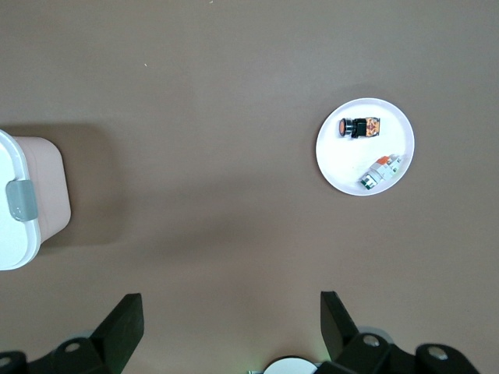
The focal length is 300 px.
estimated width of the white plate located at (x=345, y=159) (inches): 7.3
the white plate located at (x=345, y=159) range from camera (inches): 23.2
